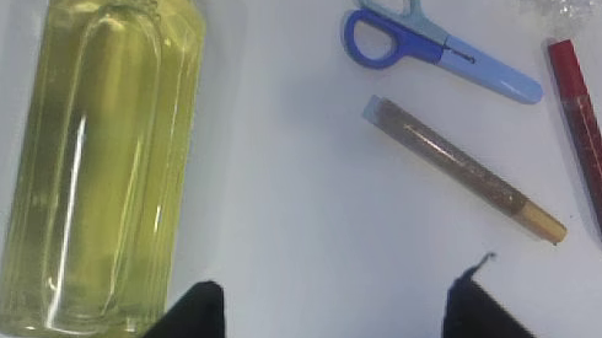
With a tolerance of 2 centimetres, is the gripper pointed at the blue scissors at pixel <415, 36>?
No.

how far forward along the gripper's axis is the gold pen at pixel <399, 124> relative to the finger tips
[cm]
19.9

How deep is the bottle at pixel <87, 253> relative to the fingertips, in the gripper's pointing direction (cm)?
9.3

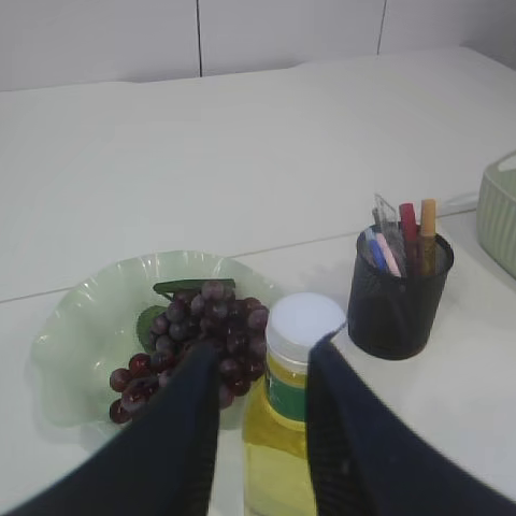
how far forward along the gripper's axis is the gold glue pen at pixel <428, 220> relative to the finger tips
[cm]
33.7

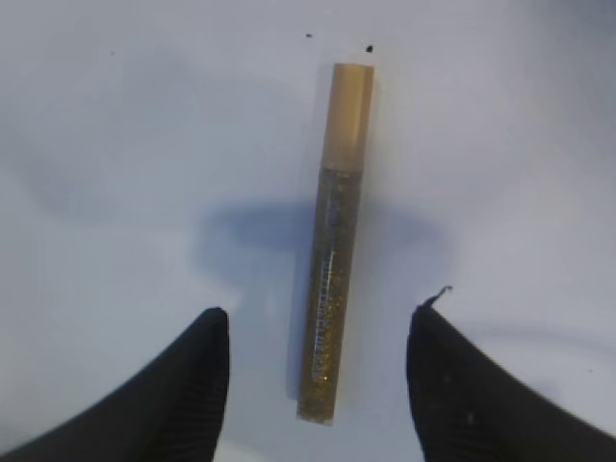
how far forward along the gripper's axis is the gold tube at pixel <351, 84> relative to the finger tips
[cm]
4.4

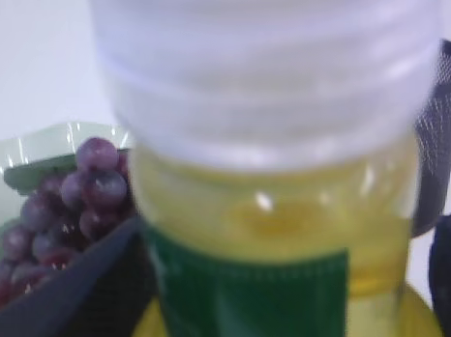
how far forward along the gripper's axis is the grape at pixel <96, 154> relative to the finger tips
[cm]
9.9

